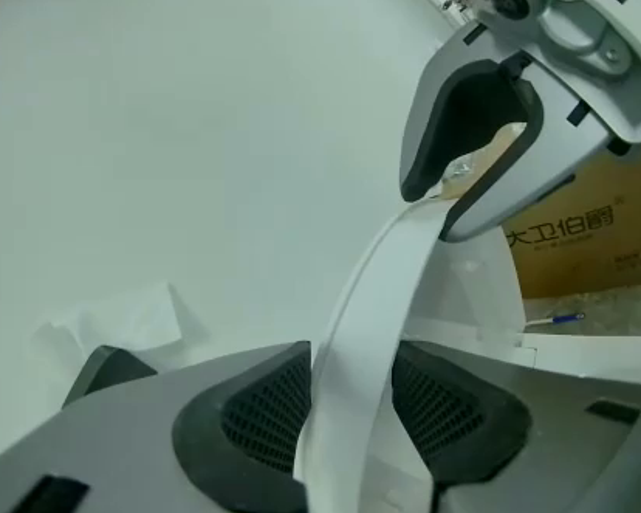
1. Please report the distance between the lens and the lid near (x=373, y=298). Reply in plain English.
The lid near (x=373, y=298) sits 3.9 inches from the camera.
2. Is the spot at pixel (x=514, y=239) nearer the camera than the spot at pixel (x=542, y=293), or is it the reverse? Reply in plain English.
Depth-wise, of the spot at pixel (x=514, y=239) and the spot at pixel (x=542, y=293), the nearer is the spot at pixel (x=514, y=239).
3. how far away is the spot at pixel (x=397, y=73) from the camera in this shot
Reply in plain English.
The range from the camera to the spot at pixel (x=397, y=73) is 35.1 inches.
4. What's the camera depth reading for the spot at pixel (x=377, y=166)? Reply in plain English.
Relative to the camera, the spot at pixel (x=377, y=166) sits at a depth of 27.3 inches.
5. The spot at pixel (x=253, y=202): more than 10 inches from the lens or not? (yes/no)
Yes.
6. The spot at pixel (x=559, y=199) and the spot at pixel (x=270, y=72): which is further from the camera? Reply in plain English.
Between the spot at pixel (x=559, y=199) and the spot at pixel (x=270, y=72), the greater distance from the camera belongs to the spot at pixel (x=270, y=72).
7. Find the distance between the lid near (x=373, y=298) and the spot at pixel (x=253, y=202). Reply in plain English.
The direct distance between the lid near (x=373, y=298) and the spot at pixel (x=253, y=202) works out to 17.4 inches.
